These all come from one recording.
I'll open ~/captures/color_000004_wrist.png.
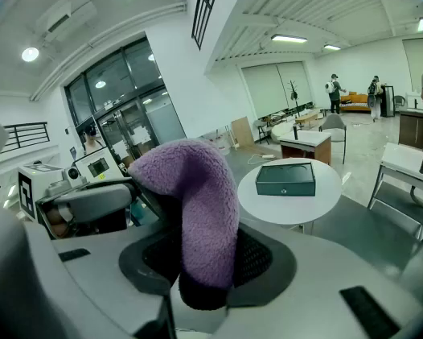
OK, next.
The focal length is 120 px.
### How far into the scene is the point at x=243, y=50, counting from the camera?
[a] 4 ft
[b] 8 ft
b

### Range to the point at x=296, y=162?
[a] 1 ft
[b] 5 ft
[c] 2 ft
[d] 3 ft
c

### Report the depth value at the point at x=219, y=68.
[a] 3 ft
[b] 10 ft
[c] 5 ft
b

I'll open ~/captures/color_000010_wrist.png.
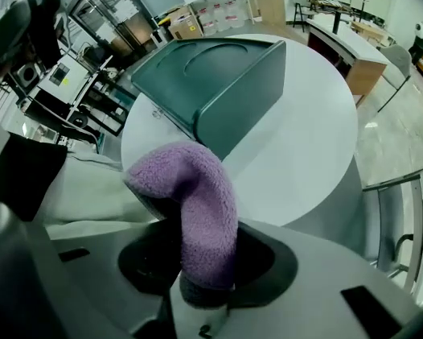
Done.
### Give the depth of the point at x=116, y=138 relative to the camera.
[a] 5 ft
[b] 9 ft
a

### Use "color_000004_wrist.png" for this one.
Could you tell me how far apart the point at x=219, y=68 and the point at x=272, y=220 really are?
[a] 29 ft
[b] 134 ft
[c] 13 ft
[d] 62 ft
c

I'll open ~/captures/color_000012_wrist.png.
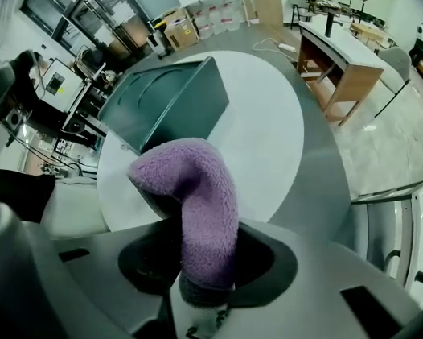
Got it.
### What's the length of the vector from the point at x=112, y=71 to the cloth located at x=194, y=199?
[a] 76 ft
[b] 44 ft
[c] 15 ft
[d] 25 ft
c

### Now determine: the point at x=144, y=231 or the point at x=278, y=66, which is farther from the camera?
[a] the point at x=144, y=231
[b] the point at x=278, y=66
b

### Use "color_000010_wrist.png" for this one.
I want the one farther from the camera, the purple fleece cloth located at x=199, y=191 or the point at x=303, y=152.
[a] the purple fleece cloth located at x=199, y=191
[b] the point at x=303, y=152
b

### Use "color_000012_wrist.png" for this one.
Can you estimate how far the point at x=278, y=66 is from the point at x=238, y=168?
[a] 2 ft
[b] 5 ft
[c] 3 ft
b

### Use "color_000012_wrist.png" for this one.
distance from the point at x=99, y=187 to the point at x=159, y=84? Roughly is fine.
1 ft.

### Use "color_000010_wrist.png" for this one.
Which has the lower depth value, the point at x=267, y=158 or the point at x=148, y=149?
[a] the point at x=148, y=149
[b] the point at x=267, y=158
b

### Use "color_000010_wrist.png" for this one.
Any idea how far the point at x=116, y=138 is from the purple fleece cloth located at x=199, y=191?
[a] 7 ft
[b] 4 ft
a

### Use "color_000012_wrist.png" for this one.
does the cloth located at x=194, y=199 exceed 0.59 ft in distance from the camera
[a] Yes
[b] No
b

